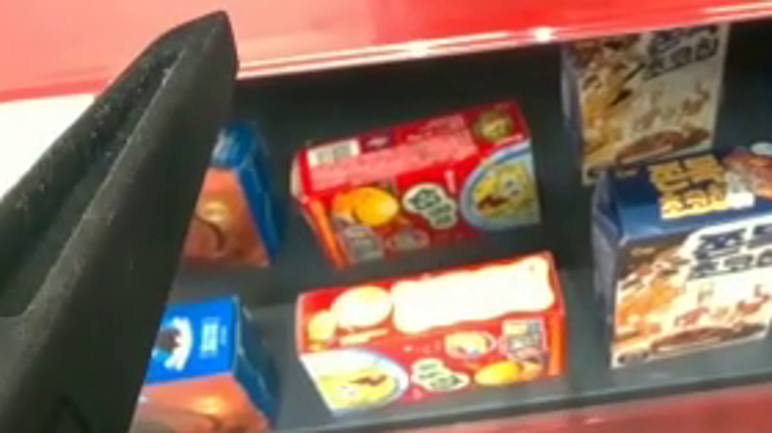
Q: I'm curious how long the orange box @ (442,332) is. Reply in plain English.
A: Somewhere around 15.4 cm.
